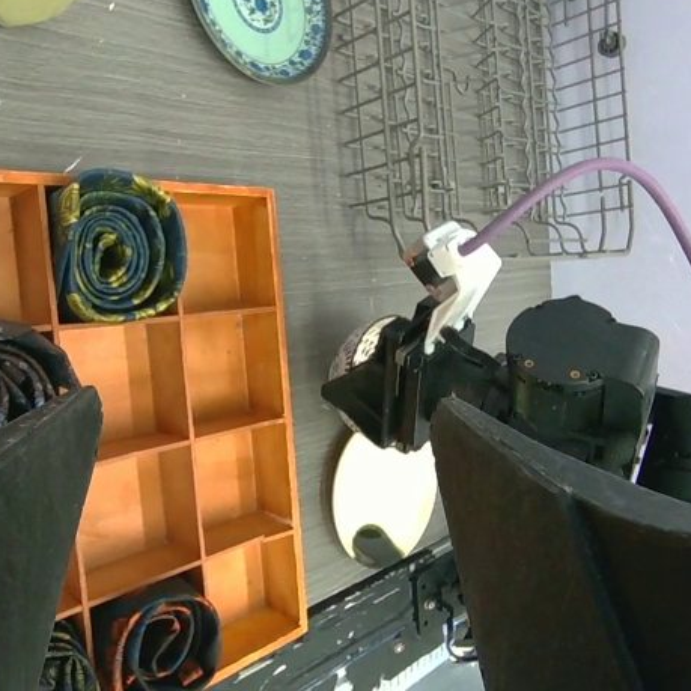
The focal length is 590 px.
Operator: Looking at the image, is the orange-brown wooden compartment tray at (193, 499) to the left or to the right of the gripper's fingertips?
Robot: left
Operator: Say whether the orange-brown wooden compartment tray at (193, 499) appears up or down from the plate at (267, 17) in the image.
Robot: down
